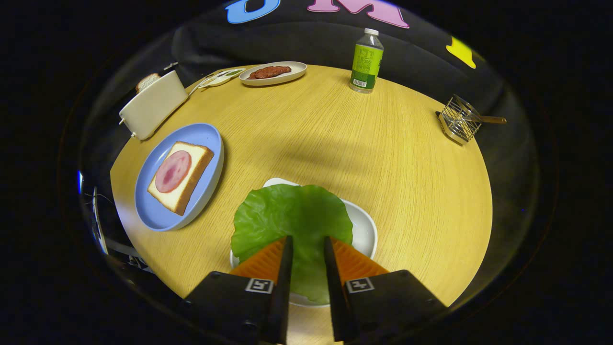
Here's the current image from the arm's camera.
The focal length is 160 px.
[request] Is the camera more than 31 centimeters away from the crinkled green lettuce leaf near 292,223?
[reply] Nope
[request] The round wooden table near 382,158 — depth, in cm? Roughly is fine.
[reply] 21 centimeters
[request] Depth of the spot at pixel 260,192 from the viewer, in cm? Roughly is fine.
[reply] 16 centimeters
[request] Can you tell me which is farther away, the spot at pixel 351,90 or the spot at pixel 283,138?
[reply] The spot at pixel 351,90
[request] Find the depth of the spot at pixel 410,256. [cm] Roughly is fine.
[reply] 14 centimeters
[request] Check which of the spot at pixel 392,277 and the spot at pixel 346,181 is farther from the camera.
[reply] The spot at pixel 346,181
